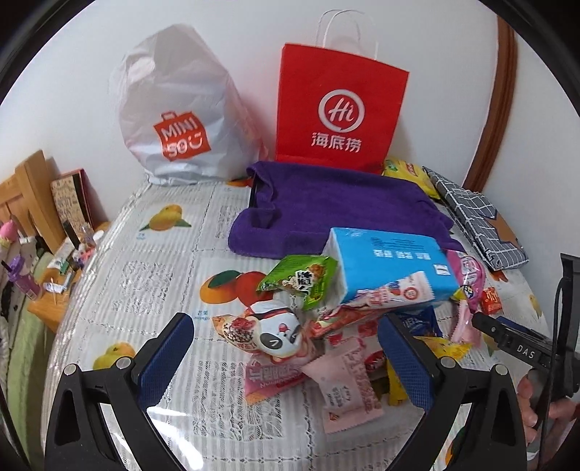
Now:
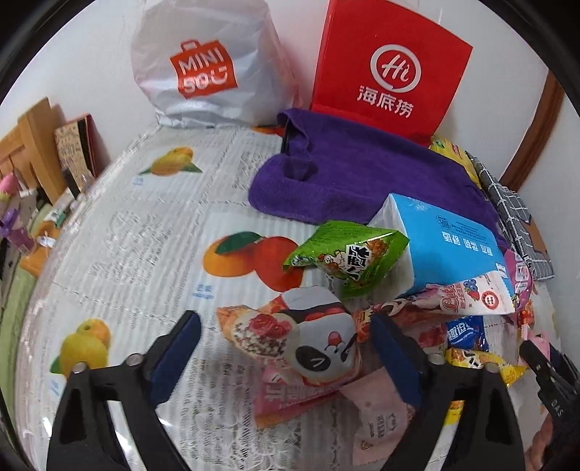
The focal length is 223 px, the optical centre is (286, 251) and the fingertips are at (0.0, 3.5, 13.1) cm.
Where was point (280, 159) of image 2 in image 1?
[248, 212]
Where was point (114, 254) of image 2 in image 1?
[131, 293]
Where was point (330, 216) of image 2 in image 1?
[289, 251]
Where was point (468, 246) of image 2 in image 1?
[401, 256]
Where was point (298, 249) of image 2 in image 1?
[265, 278]
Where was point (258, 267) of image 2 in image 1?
[239, 295]
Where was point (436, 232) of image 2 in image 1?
[368, 251]
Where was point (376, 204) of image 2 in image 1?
[324, 237]
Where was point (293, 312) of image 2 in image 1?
[257, 315]
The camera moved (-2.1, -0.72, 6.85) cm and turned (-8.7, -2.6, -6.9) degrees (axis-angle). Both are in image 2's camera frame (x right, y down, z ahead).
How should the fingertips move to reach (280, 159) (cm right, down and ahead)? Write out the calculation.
In image 1: (248, 212)
Lens distortion: too large to triangulate
Estimated depth: about 20.0 cm
Right of the camera: about -0.5 cm
Down from the camera: about -8.8 cm
Offset = (right, down, depth) - fingertips = (-0.5, -8.8, 20.0) - (0.0, 3.5, 13.1) = (-0.5, -12.3, 6.9) cm
Between the fingers? no
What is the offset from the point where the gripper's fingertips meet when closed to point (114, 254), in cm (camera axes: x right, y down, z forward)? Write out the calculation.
In image 1: (131, 293)
Lens distortion: large, but it mostly cancels out here
With the camera's turn undone = (131, 293) rotated by (8.7, 2.6, 6.9) degrees = (145, 241)
Parallax in x = 145 - 114 = 31 px
Pixels from centre = 145 - 286 = -141 px
Depth = (focal length * move right - pixels from centre * move ahead) / parallax = (223 * (-2.1) - (-141) * 6.85) / 31 = (-468.3 - (-965.85)) / 31 = 497.55 / 31 = 16.1 cm
Right of the camera: about -15.8 cm
Down from the camera: about 0.2 cm
Offset = (right, down, depth) - fingertips = (-15.8, 0.2, 16.1) - (0.0, 3.5, 13.1) = (-15.8, -3.3, 3.0) cm
Between the fingers? no
